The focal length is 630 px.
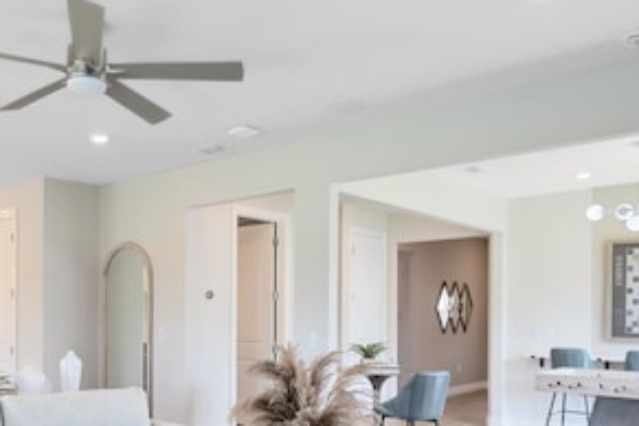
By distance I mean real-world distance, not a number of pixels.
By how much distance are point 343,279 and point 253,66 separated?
393cm

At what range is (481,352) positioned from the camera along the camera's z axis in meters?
11.5

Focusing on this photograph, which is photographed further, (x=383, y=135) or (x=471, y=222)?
(x=471, y=222)

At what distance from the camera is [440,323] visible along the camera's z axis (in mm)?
10612

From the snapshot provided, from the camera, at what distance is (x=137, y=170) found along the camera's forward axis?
613 centimetres

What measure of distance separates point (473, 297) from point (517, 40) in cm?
831

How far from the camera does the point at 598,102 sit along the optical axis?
410 cm

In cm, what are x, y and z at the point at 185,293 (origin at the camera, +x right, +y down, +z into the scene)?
(-133, 79, 599)

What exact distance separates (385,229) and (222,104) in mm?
4452

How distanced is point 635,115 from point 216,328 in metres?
3.82

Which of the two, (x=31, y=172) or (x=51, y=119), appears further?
(x=31, y=172)

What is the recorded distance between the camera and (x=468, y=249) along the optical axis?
36.9 ft

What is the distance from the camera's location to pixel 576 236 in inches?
303

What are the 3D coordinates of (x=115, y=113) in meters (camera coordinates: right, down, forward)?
(-1.45, -0.70, 4.39)

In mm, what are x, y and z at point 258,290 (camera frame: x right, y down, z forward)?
(-749, 927, 7324)

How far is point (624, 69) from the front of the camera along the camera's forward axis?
4.04m

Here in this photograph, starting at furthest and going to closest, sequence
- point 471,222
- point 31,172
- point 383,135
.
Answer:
point 471,222
point 31,172
point 383,135

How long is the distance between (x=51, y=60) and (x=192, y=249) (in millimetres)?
2883

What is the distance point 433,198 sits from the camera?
22.6ft

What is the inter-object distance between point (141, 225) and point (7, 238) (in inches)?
65.5

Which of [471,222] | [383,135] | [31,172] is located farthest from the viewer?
[471,222]

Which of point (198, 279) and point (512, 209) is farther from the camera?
point (512, 209)

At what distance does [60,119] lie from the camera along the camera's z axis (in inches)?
174
